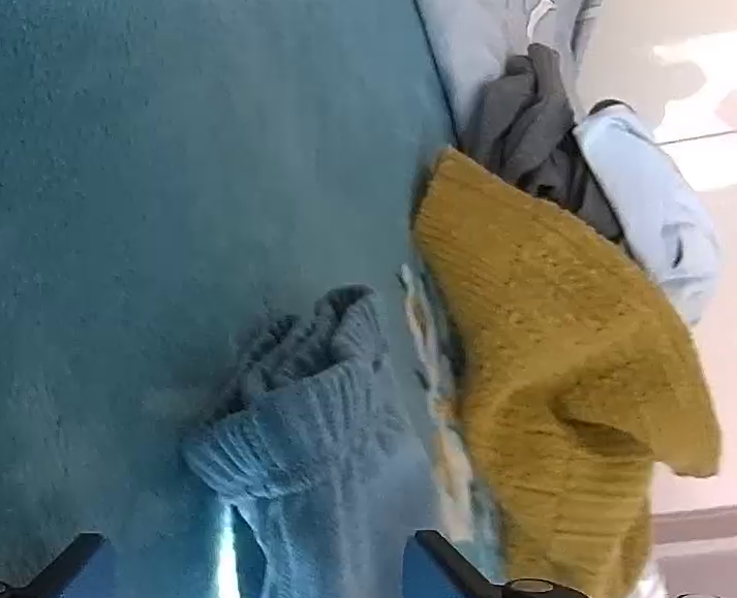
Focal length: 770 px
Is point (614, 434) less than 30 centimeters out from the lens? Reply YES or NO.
NO

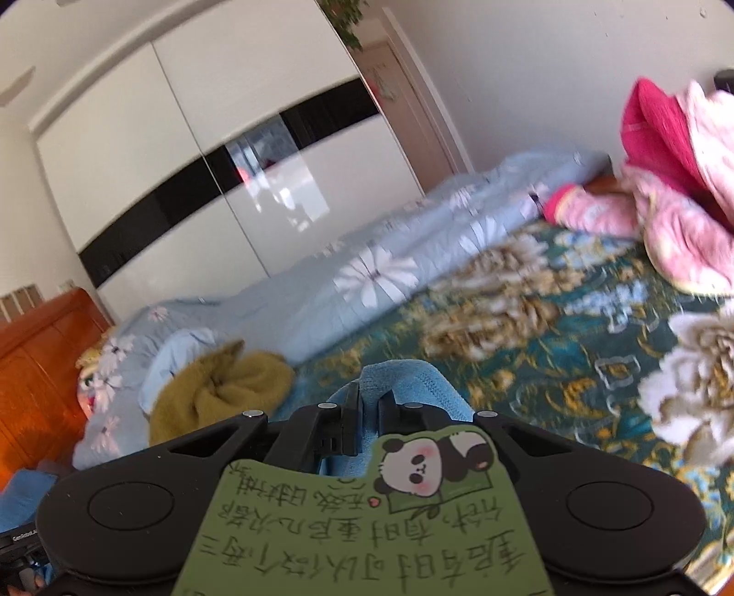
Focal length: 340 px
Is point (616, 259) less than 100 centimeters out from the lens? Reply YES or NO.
YES

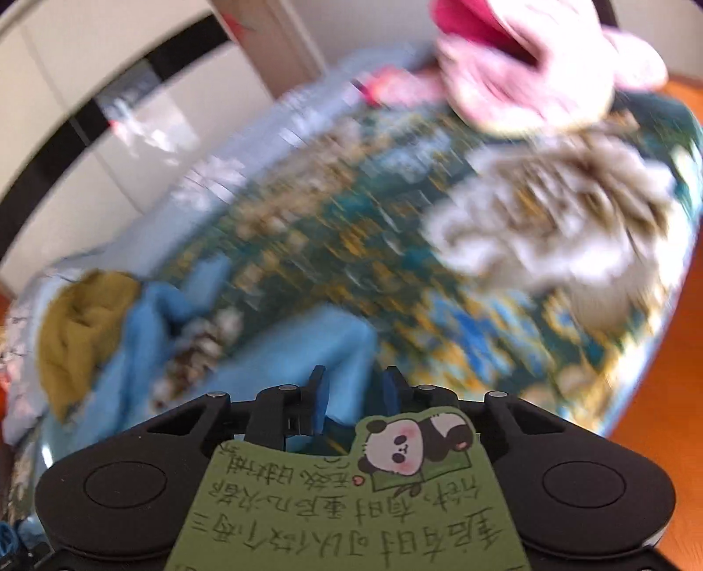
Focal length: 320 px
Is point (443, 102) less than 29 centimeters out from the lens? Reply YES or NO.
NO

